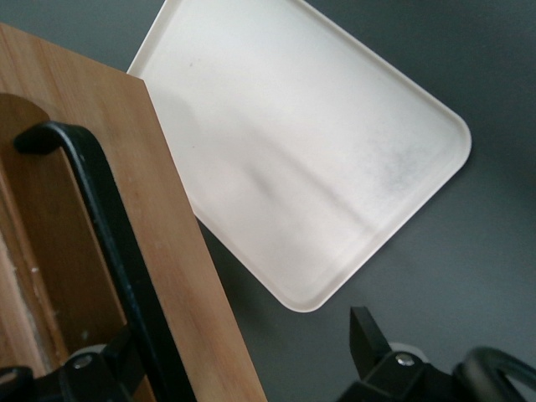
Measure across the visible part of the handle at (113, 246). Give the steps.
Physical size: about 11.7 cm
Endpoints: (44, 123), (187, 377)
Size in the image = sqrt((187 - 44)^2 + (377 - 123)^2) = 291 px
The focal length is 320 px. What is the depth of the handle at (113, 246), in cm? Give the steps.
Depth = focal length * physical size / size in the image = 320 * 11.7 / 291 = 12.9 cm
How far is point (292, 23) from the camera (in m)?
0.350
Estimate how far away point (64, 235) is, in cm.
14.4
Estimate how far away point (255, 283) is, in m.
0.400
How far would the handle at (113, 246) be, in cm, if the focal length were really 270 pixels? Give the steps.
Depth = focal length * physical size / size in the image = 270 * 11.7 / 291 = 10.9 cm
